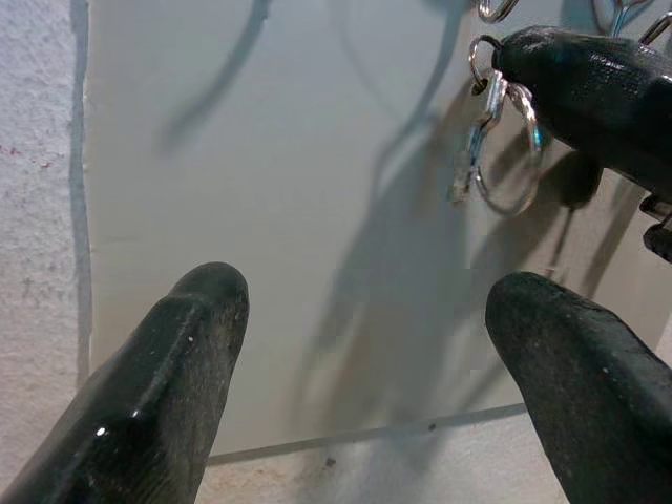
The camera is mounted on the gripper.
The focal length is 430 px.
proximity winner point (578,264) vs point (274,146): point (274,146)
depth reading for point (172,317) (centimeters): 7.0
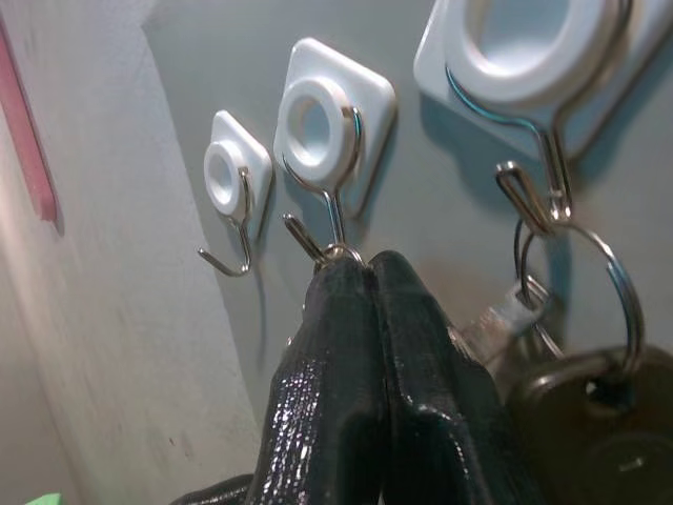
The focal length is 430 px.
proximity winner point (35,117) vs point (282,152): point (282,152)
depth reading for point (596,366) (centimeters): 7.5
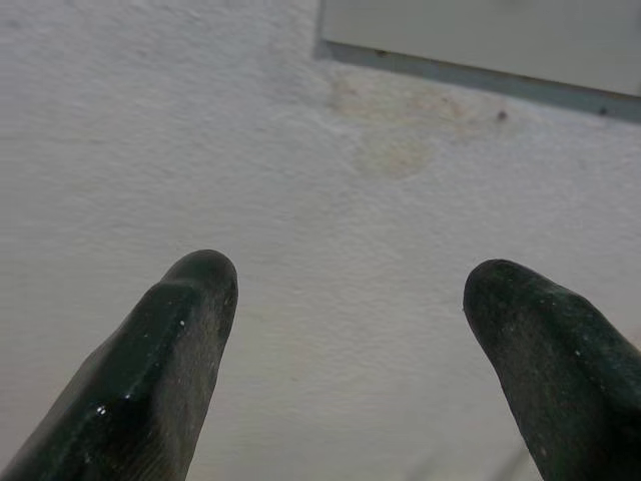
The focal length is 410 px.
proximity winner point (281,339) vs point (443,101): point (443,101)
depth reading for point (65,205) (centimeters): 17.4
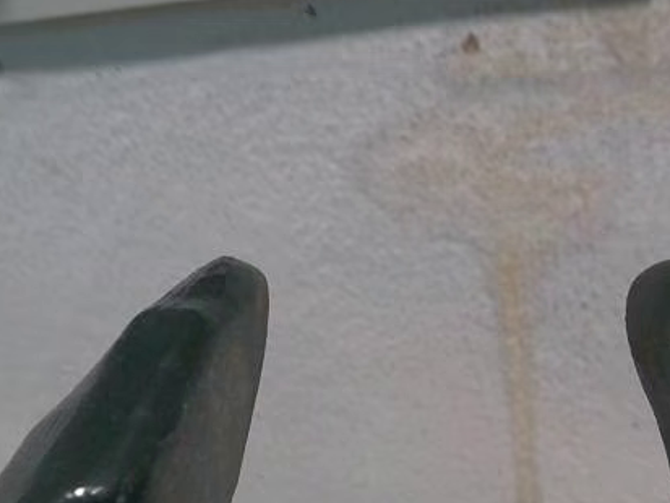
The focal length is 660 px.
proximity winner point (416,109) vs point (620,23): point (620,23)
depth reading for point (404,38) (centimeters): 13.1
